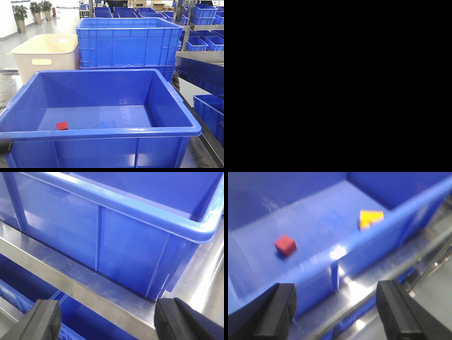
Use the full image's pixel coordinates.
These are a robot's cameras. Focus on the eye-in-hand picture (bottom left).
1. At what distance from the camera does the steel shelf rail at (x=101, y=287) appear? Reply in plain English.
The camera is 33.2 centimetres from the steel shelf rail at (x=101, y=287).
2. does the gripper's pointing line pass within 5 centimetres of the steel shelf rail at (x=101, y=287)
(yes/no)
no
